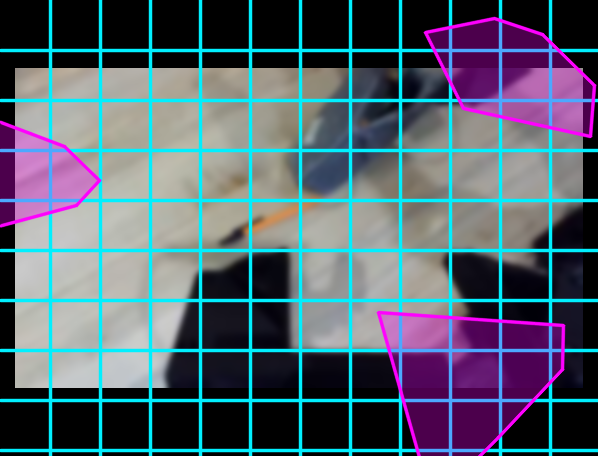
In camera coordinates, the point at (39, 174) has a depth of 404 mm.
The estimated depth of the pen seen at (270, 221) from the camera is 446 mm.
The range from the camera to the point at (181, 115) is 444 mm.
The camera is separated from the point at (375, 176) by 486 mm.
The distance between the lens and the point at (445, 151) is 512 mm.
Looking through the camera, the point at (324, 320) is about 450 mm away.
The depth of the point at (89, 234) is 406 mm.
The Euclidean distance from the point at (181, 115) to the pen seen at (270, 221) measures 180 mm.
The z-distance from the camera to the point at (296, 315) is 443 mm.
